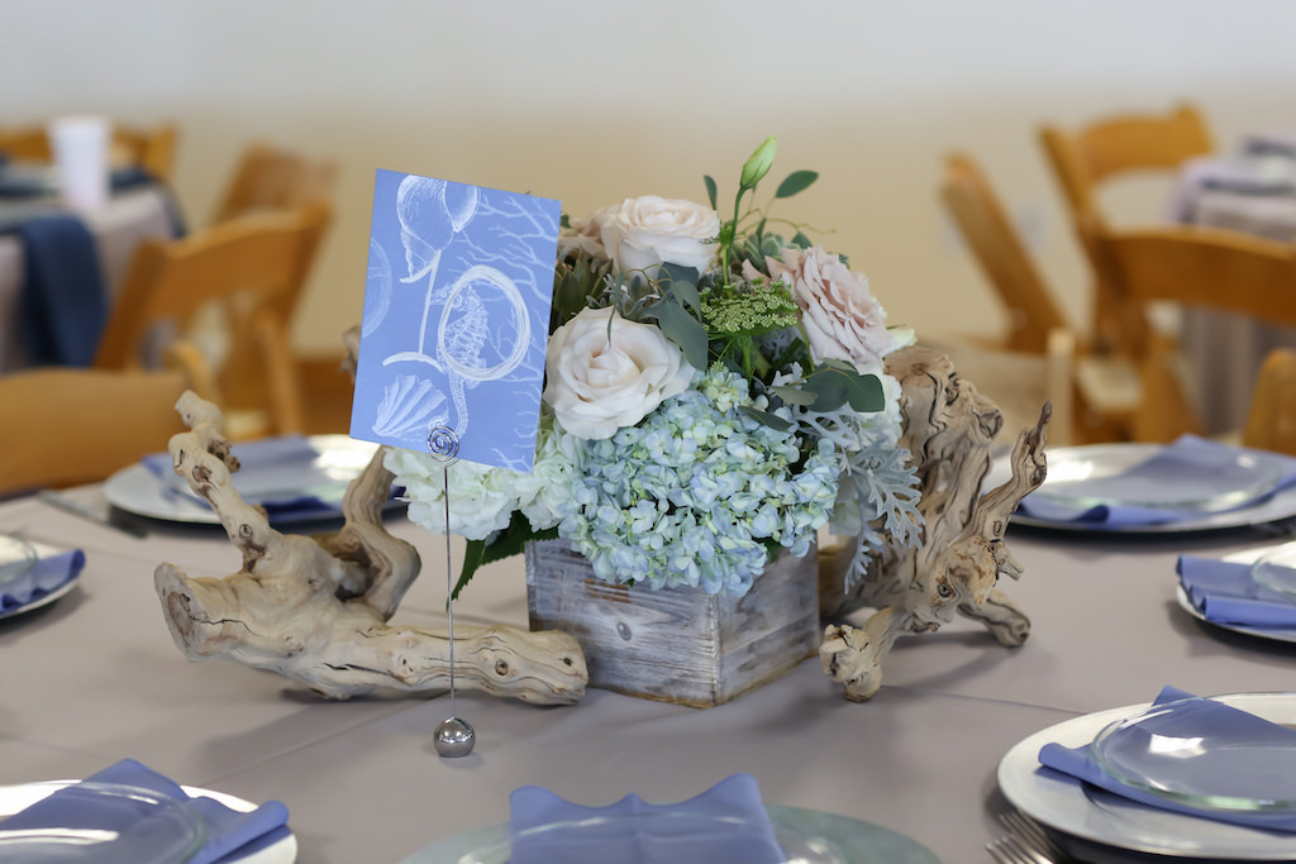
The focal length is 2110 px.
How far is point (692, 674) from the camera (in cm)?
152.1
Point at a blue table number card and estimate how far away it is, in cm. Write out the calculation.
Location: (454, 319)
Edges: (457, 453), (461, 184)
Size in pixels = √((461 - 457)² + (453 - 184)²) = 269 px
Real size ≈ 18.8 cm
Depth = focal length · real size / size in pixels = 2110 · 18.8 / 269 = 147.5 cm
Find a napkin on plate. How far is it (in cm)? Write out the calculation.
Location: (262, 469)
Edges: (143, 462), (337, 505)
Size in pixels = √((337 - 143)² + (505 - 462)²) = 199 px
Real size ≈ 19.6 cm
Depth = focal length · real size / size in pixels = 2110 · 19.6 / 199 = 207.8 cm
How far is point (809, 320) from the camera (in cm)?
147.8
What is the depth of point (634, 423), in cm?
144.1
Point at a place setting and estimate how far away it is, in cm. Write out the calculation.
Location: (257, 481)
Edges: (104, 493), (394, 488)
Size in pixels = √((394 - 104)² + (493 - 488)²) = 290 px
Real size ≈ 28.2 cm
Depth = focal length · real size / size in pixels = 2110 · 28.2 / 290 = 205.2 cm
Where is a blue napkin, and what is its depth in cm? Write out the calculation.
Location: (61, 291)
Edges: (56, 215), (65, 364)
Size in pixels = √((65 - 56)² + (364 - 215)²) = 149 px
Real size ≈ 24.6 cm
Depth = focal length · real size / size in pixels = 2110 · 24.6 / 149 = 348.4 cm
